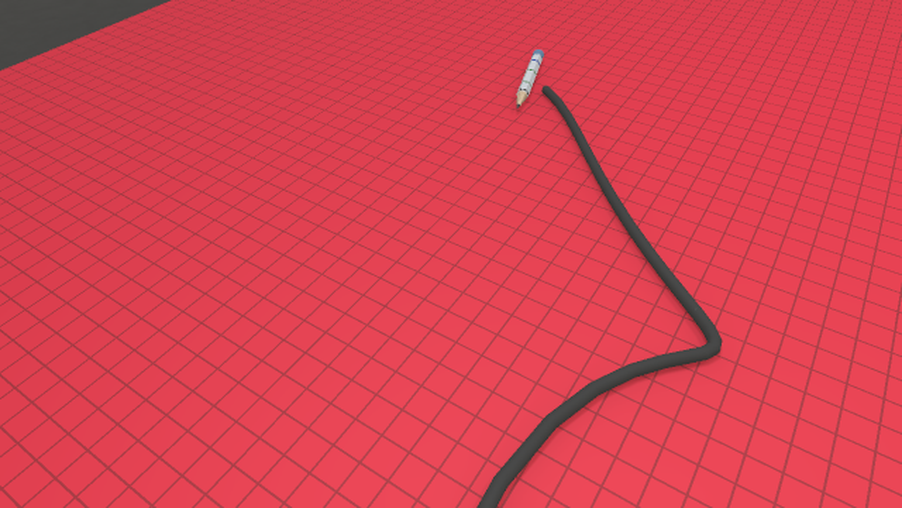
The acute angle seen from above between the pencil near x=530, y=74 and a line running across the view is 74°.
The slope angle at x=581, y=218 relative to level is 0°.
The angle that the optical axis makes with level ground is 44°.
